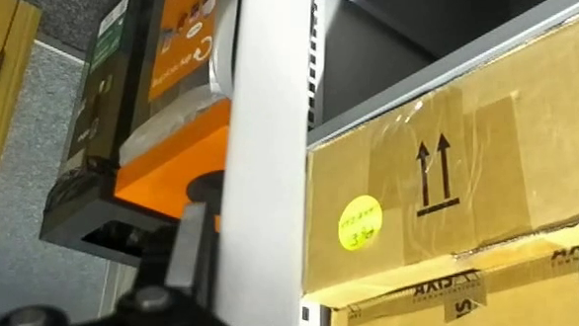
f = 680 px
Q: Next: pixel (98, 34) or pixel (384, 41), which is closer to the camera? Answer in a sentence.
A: Out of pixel (98, 34) and pixel (384, 41), closest to the camera is pixel (384, 41).
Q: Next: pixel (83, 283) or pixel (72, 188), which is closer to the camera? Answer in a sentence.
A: Out of pixel (83, 283) and pixel (72, 188), closest to the camera is pixel (72, 188).
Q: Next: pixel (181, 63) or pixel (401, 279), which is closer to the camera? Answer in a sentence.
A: Out of pixel (181, 63) and pixel (401, 279), closest to the camera is pixel (401, 279).
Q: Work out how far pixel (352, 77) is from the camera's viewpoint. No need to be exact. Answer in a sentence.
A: In camera coordinates, pixel (352, 77) has a depth of 1035 mm.
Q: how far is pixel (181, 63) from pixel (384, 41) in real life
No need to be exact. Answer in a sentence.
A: The estimated distance from pixel (181, 63) to pixel (384, 41) is 344 mm.
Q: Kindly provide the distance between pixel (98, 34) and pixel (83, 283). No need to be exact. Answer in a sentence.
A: The distance of pixel (98, 34) from pixel (83, 283) is about 612 mm.
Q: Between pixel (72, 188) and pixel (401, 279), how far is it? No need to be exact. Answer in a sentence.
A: From pixel (401, 279) to pixel (72, 188) it is 743 mm.
